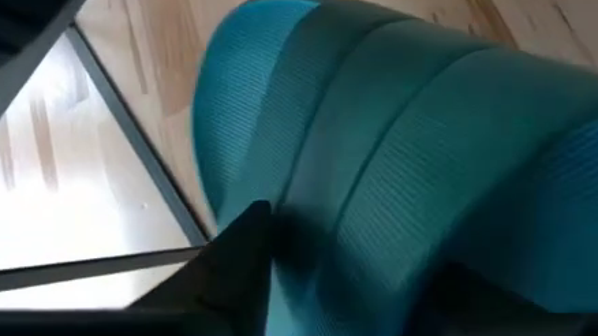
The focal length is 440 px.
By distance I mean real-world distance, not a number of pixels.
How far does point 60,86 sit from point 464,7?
26.6cm

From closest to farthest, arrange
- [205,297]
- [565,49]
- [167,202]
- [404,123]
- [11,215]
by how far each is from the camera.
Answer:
[205,297] < [404,123] < [565,49] < [167,202] < [11,215]

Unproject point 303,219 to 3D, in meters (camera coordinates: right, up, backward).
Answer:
(0.001, -0.011, -0.095)

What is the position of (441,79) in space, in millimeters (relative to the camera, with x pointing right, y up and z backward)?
(26, 16, -82)

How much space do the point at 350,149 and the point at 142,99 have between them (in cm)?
21.2

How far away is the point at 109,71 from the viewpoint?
0.283 meters

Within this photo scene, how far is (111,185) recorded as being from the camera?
0.269 m

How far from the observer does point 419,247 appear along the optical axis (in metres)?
0.073

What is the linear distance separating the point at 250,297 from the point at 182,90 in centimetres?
20.7

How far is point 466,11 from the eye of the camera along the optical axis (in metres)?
0.186

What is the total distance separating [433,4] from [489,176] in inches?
5.68

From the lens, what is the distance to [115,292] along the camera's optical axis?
258 millimetres

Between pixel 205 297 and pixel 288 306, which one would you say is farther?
pixel 288 306

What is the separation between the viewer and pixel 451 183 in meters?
0.074

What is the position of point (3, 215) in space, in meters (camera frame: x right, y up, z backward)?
(-0.217, -0.035, -0.312)

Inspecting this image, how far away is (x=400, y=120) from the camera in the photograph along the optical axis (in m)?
0.083

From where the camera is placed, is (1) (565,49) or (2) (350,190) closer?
(2) (350,190)

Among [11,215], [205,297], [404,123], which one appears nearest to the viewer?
[205,297]

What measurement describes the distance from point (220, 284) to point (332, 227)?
0.029 metres

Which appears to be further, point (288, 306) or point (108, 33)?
point (108, 33)

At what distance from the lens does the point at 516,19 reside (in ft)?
0.580

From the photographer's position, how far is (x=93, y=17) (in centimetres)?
29.7

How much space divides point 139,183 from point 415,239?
217 millimetres
